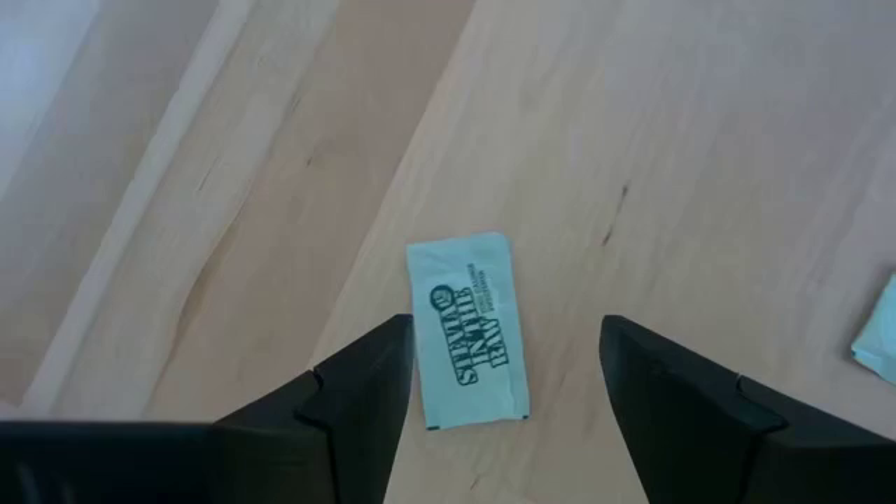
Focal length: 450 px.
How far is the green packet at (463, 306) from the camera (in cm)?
14.9
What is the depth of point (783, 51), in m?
0.152
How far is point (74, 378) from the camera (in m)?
0.165
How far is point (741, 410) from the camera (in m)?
0.061
